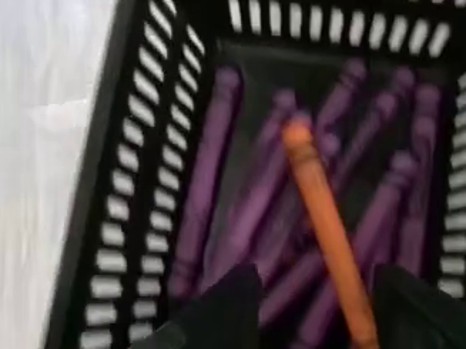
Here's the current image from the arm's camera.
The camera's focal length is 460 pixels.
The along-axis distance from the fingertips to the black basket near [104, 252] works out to 1.1 cm.
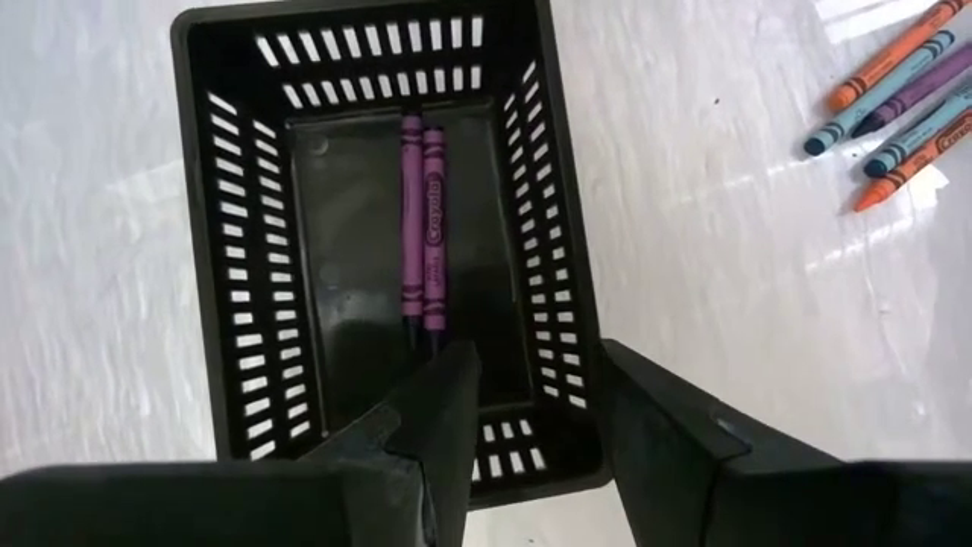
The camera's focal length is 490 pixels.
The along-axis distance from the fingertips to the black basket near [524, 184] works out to 9.0 cm.
